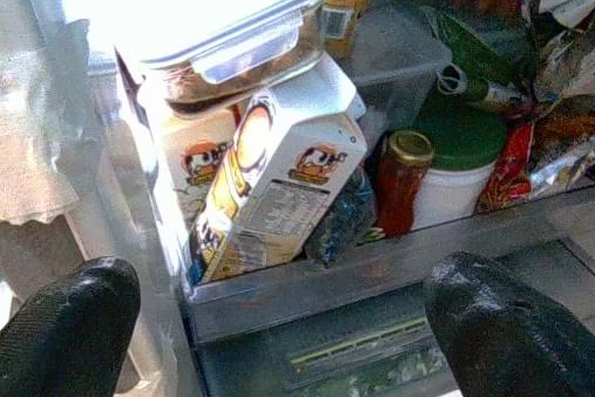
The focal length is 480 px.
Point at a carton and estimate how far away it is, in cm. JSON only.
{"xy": [298, 143], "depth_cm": 31.8}
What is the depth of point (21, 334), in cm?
6.9
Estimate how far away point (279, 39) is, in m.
0.292
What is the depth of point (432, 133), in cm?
41.0
